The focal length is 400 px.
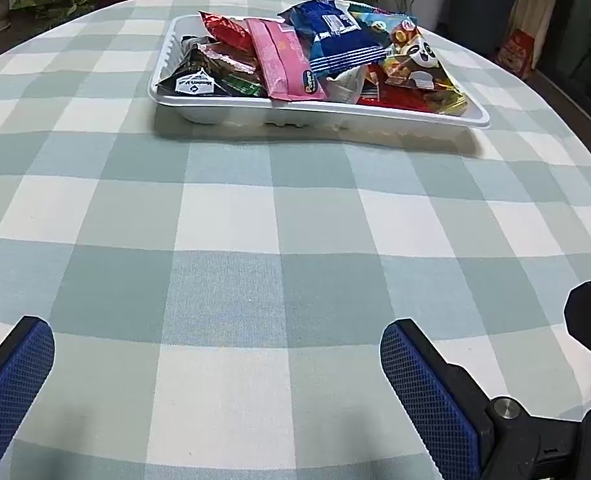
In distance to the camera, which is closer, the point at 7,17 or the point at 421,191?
the point at 421,191

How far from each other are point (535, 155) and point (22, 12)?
240.1cm

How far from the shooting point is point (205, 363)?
0.506 feet

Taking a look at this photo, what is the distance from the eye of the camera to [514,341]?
18.6 cm

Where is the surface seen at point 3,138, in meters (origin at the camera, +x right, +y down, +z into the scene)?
(-0.212, -0.073, 0.228)

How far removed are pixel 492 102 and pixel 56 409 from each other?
469mm

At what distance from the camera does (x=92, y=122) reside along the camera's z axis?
25.6 cm

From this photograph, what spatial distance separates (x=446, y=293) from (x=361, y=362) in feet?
0.222

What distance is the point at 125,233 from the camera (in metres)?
0.193

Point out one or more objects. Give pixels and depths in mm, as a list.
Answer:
- panda pack [416,50]: 290 mm
- blue pack [336,37]: 267 mm
- black pack [194,79]: 246 mm
- pink pack [287,57]: 266 mm
- white tray [423,116]: 274 mm

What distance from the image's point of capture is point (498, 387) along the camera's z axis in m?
0.165

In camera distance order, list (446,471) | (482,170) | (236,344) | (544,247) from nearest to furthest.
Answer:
(446,471)
(236,344)
(544,247)
(482,170)

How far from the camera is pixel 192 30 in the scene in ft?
1.191

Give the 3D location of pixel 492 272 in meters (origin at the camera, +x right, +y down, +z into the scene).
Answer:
(0.120, 0.021, 0.218)

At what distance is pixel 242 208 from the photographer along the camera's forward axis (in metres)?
0.221

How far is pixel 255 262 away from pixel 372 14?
24.8 cm

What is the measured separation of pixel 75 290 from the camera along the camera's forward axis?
16.4 cm
